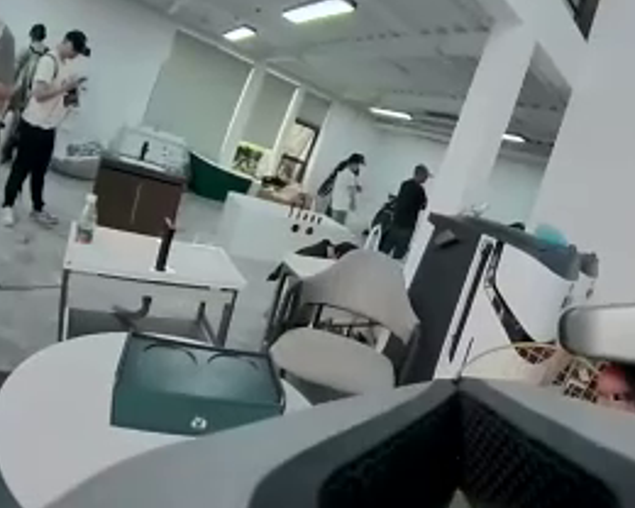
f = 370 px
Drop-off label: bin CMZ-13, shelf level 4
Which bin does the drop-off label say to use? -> The label says bin CMZ-13.
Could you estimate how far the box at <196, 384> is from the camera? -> 0.59 m
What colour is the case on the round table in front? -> It's dark green.
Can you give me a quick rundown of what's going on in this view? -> It's a tilted view of a bright indoor space with white walls and ceiling lights. There's furniture up close, including tables and a seat, and several people are standing around further back.
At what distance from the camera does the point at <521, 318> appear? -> 1.31 m
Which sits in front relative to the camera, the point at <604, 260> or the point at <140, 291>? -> the point at <140, 291>
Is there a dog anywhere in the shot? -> No, no dog in view.
